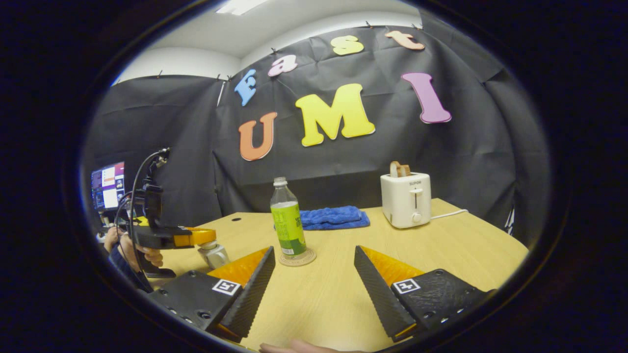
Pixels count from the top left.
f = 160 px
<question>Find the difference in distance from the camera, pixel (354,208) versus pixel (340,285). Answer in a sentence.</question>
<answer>Pixel (354,208) is more remote from the camera than pixel (340,285) by 0.356 m.</answer>
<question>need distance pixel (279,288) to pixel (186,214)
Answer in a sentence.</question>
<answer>Measured point to point, pixel (279,288) and pixel (186,214) are 1.183 m apart.</answer>
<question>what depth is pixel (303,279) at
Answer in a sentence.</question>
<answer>The distance between the lens and pixel (303,279) is 0.249 m.</answer>
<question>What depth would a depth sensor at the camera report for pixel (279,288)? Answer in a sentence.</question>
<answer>The depth at pixel (279,288) is 0.222 m.</answer>
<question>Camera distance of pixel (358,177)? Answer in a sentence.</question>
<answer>From the lens, pixel (358,177) is about 0.653 m away.</answer>
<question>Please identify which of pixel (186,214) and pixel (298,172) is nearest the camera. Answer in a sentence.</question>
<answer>Of pixel (186,214) and pixel (298,172), nearest the camera position is pixel (298,172).</answer>
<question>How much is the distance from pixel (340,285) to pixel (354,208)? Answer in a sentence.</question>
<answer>The straight-line distance between pixel (340,285) and pixel (354,208) is 0.381 m.</answer>
